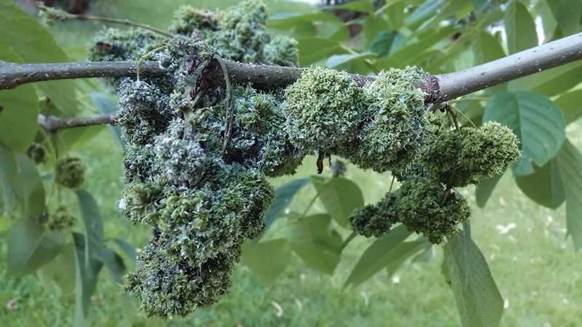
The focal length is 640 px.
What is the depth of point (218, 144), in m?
0.260
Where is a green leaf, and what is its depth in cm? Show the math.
Location: (91, 227)
Opposite edges: (86, 191), (92, 277)
Span in the image = √((92 - 86)² + (277 - 191)²) = 86 px
Real span ≈ 6.0 cm
Distance from the camera = focal length × real span / span in the image = 640 × 6.0 / 86 = 44.7 cm
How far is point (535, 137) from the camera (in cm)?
35.9
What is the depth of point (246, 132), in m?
0.266
